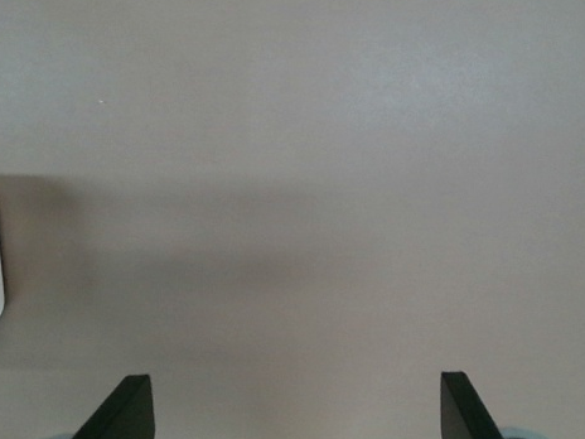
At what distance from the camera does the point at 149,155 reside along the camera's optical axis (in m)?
0.612

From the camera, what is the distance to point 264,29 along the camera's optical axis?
0.567 metres

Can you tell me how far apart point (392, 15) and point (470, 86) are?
0.123m

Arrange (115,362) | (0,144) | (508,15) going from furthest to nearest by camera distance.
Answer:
(115,362), (0,144), (508,15)

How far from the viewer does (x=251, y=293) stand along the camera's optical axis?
0.633m

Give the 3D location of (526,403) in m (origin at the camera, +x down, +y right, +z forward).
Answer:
(0.242, 0.308, 0.624)

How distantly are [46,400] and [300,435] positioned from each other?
349 mm

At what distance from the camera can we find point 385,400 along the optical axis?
25.31 inches

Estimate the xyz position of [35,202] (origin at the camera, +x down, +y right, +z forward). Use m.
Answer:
(-0.022, -0.323, 0.639)

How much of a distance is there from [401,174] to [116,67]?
0.366 m

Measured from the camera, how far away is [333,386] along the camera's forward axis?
2.121ft

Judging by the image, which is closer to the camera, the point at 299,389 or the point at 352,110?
the point at 352,110

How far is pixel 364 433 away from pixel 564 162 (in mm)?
433

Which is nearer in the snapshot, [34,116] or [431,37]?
[431,37]

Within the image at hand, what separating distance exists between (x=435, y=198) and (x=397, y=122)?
0.103 meters

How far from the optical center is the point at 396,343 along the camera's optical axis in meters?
0.626

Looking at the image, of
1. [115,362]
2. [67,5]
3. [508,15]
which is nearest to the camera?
[508,15]

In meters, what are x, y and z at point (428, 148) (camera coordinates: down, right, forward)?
(-0.086, 0.163, 0.574)

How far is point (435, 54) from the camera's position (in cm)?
55.2

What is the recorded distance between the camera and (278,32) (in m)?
0.566

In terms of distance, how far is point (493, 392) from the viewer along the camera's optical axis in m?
0.626

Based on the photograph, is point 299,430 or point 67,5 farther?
point 299,430

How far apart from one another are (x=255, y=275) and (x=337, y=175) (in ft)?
0.538
